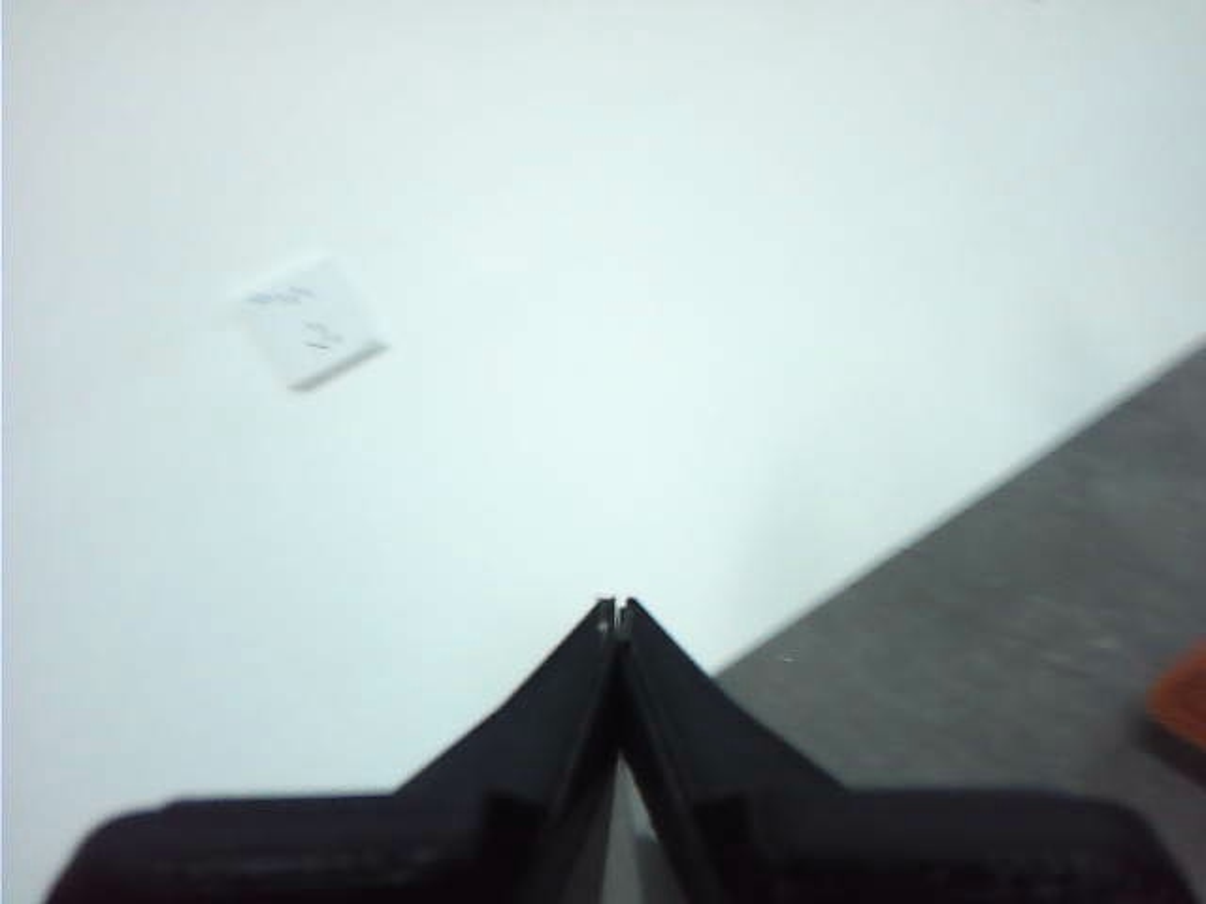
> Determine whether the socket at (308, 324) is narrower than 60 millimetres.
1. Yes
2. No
2
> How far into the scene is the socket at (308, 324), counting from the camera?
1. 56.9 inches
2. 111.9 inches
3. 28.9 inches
3
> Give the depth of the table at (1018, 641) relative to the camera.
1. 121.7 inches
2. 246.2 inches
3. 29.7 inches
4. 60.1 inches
3
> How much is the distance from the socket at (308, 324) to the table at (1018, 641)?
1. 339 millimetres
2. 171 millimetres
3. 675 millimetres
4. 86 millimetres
3
